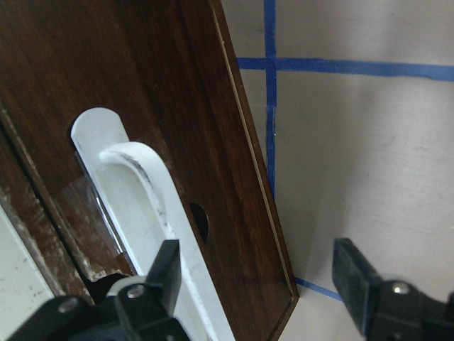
**Question:** Before grasping the handle seen at column 134, row 206, what lateral and vertical alignment move is needed, in centimeters? A rough figure will do. Spell it out.
**Answer:** seven centimetres to the left; one centimetre up

**Question:** Along the gripper's pointing direction, would the handle seen at column 134, row 206 lie beyond a 1 centimetre advance?
**Answer:** yes

